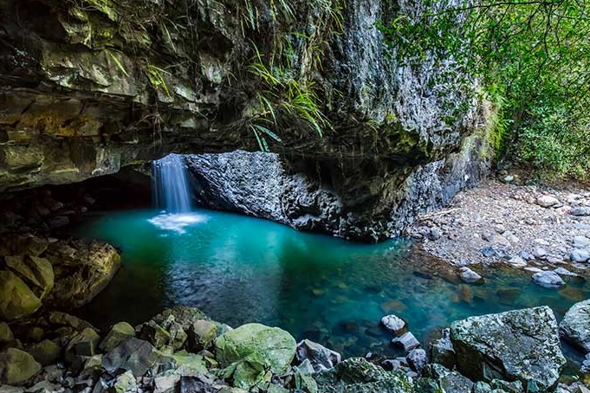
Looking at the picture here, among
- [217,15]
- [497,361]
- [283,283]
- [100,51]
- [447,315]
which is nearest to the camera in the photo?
[100,51]

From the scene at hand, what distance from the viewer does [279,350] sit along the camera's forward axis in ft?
11.3

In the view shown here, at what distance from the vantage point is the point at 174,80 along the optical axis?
2321 mm

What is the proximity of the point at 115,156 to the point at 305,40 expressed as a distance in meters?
2.03

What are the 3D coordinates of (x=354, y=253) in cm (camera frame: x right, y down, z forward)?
(128, 122, 715)

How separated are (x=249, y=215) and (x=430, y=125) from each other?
19.4ft

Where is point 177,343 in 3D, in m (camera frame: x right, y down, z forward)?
(-1.29, 1.60, 3.60)

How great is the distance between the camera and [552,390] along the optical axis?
3151 mm

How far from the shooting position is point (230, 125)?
326 centimetres

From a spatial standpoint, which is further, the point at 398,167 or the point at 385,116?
the point at 398,167

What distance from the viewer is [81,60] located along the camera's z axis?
5.76 feet

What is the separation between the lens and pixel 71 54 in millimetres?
1697

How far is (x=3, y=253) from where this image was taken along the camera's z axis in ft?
15.1

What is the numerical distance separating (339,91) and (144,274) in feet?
14.6

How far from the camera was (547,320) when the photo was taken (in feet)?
11.9

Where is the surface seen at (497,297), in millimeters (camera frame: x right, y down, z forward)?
(3238, 1614, 5330)

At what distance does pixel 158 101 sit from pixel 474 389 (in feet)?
12.0

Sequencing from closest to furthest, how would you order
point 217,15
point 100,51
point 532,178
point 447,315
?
point 100,51
point 217,15
point 447,315
point 532,178

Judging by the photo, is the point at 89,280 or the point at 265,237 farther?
the point at 265,237

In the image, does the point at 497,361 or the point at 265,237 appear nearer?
the point at 497,361

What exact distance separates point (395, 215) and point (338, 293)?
3.21m

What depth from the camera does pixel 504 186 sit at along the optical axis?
10.1 meters

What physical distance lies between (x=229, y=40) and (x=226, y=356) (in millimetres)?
2948
